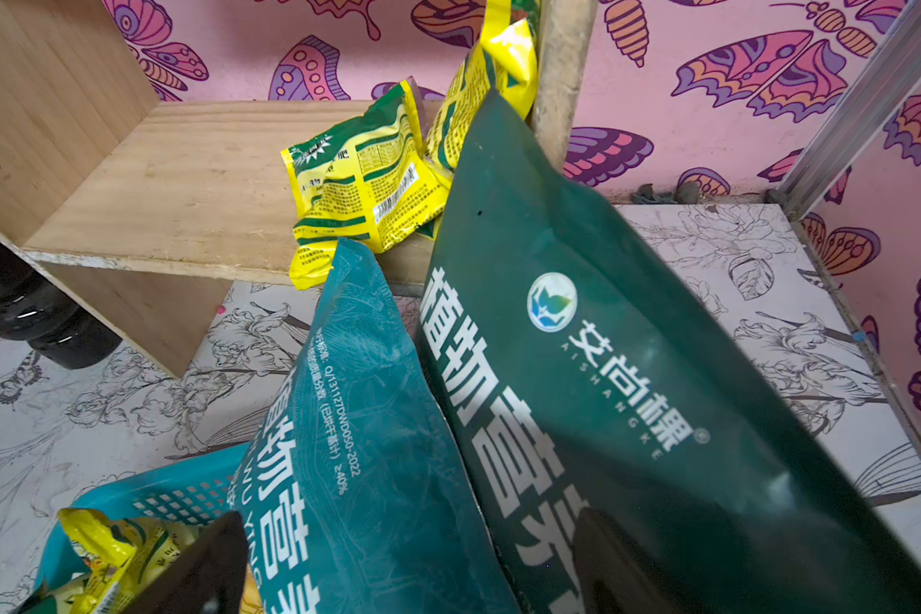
- The teal soil bag at column 609, row 408 within 6 inches of the fingers' ends?
- yes
- how much further forward from the fingertips to the barcode at column 383, row 210
Reply in plain English.
- The barcode at column 383, row 210 is 6.9 inches ahead.
- Which way, and how far, should the hand shift sideways to be centered on the barcode at column 383, row 210? Reply in plain English.
- For the barcode at column 383, row 210: 0.8 inches left.
